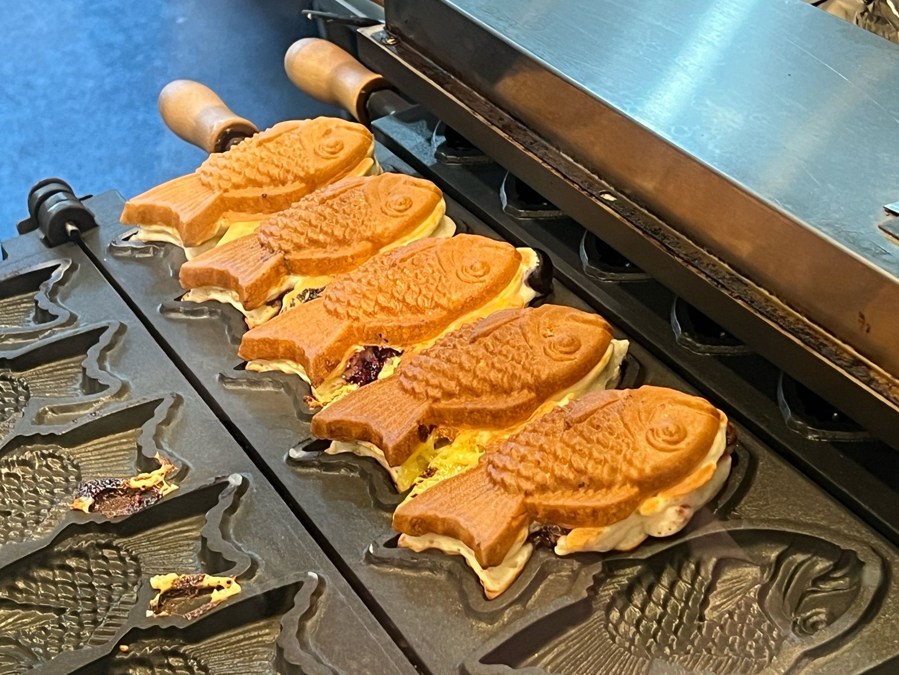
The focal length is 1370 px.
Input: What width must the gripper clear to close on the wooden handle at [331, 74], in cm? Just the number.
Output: 3
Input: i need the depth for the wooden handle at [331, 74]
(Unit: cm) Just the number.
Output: 84
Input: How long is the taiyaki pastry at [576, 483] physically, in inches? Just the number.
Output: 6
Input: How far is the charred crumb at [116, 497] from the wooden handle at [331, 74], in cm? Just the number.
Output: 32
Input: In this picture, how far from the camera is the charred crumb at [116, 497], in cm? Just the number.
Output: 64
